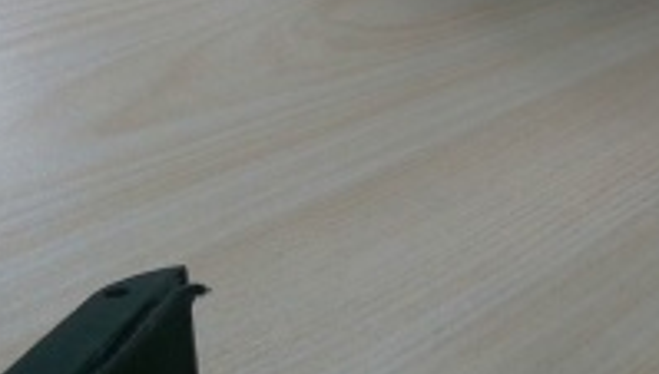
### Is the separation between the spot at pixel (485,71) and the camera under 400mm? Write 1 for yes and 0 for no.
1

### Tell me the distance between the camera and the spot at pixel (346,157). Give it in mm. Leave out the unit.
198

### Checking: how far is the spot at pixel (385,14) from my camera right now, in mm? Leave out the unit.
255

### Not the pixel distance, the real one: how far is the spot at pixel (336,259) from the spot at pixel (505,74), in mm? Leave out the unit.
98

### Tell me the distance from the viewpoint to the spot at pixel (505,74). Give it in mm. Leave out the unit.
232

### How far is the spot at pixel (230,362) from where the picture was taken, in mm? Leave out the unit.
149

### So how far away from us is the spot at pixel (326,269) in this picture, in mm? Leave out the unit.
168

